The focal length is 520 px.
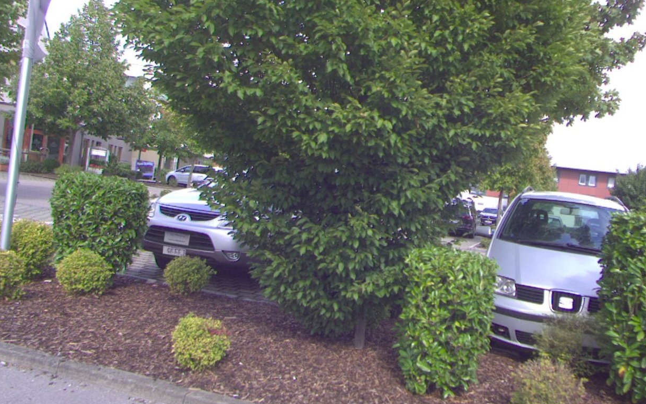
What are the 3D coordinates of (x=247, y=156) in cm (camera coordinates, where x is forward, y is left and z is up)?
(394, 54, 32)

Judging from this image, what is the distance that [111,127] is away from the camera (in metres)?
28.5

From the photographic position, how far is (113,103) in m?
26.8

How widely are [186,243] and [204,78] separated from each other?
3.80m

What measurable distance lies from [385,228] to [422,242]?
39 centimetres

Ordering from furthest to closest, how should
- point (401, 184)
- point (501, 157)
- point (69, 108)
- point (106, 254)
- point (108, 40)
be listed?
point (108, 40) > point (69, 108) > point (106, 254) > point (501, 157) > point (401, 184)

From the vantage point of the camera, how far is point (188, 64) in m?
3.37

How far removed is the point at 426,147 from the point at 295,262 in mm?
1328

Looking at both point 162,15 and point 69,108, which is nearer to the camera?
point 162,15

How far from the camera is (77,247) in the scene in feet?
18.8

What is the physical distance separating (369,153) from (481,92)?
891 mm

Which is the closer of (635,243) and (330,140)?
(330,140)

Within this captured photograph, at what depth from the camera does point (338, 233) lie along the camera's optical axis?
356cm

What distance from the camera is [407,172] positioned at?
138 inches

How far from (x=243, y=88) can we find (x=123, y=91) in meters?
27.0

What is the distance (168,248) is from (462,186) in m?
4.21

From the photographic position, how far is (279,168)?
366 cm

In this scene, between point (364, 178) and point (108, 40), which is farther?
point (108, 40)

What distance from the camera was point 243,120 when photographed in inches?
137

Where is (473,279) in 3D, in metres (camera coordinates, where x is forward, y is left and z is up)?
(3.26, -0.97, -0.48)

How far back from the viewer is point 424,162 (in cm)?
347

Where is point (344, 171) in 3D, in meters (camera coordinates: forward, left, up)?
(3.40, -0.14, 0.19)

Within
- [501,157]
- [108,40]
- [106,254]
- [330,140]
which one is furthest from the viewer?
[108,40]
